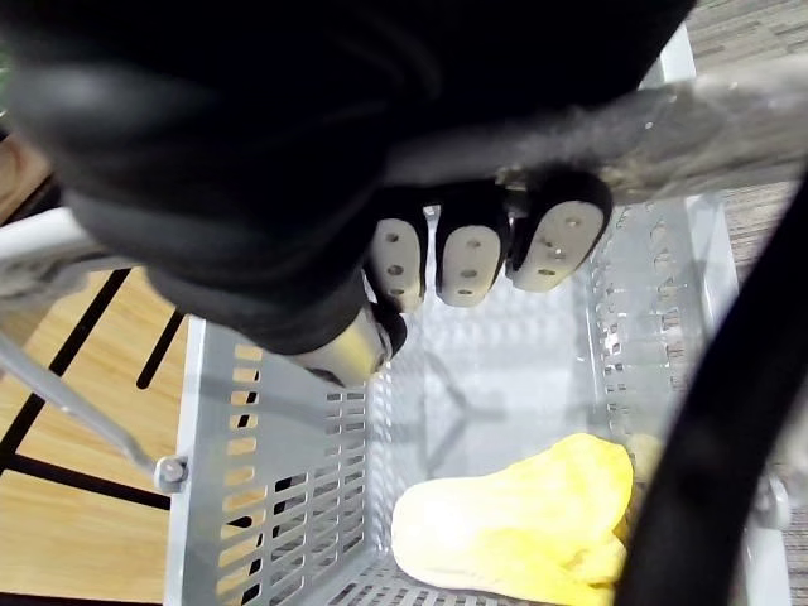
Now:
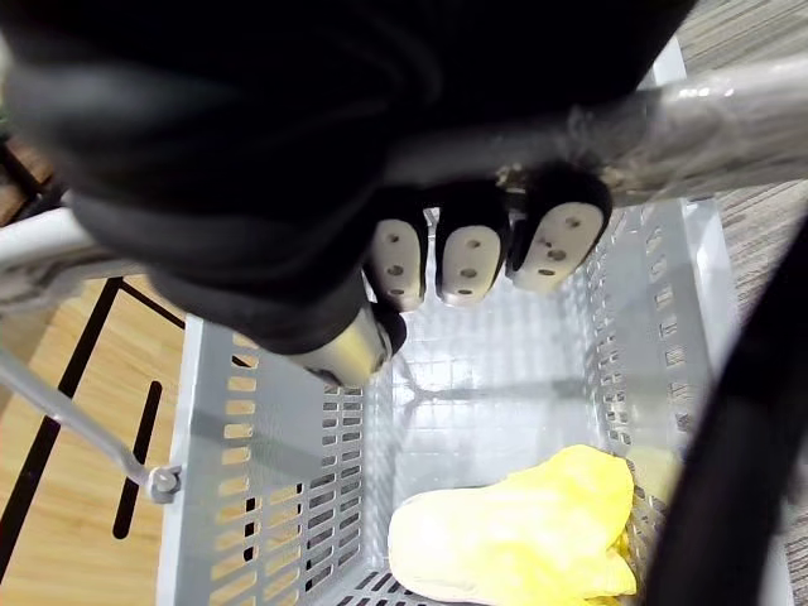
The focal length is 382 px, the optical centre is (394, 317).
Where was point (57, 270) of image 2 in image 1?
on the gripper
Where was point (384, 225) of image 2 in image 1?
on the gripper
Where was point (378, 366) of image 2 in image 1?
on the gripper
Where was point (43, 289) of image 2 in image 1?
on the gripper
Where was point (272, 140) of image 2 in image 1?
on the gripper
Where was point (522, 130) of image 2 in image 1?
on the gripper
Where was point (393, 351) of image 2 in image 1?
on the gripper
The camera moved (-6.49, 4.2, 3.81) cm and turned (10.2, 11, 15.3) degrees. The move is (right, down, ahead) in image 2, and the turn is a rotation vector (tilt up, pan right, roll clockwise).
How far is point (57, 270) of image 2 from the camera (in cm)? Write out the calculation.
Match in image 1: it moves with the camera, so can't triangulate
Depth ≈ 8.6 cm
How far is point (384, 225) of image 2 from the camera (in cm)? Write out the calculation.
Match in image 1: it moves with the camera, so can't triangulate
Depth ≈ 7.6 cm
